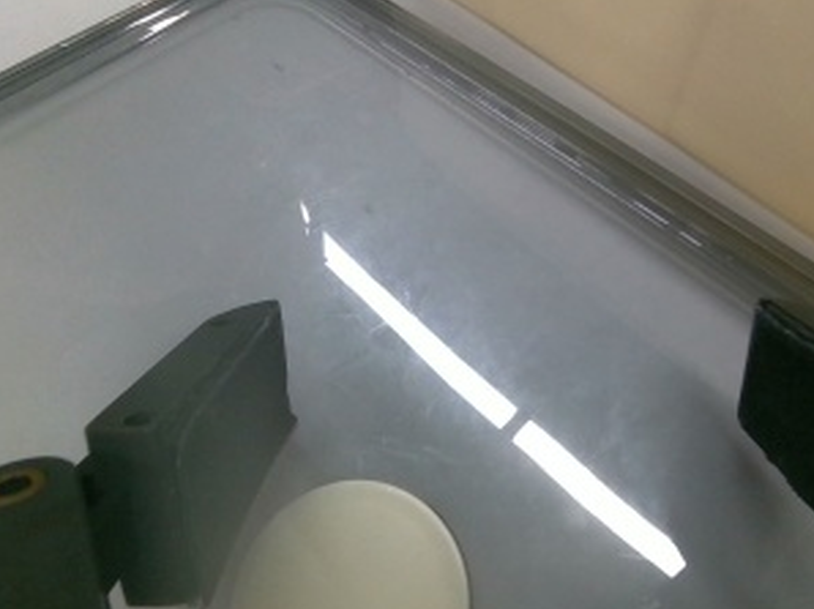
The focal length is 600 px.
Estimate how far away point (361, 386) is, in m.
0.110
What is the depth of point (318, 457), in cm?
10.3
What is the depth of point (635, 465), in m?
0.102
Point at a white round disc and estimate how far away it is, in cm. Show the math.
Location: (353, 558)
Edge pixels: (249, 553), (457, 553)
Size in the image = 457 - 249 = 208 px
Actual size ≈ 3.3 cm
Depth = focal length · actual size / size in the image = 600 · 3.3 / 208 = 9.5 cm
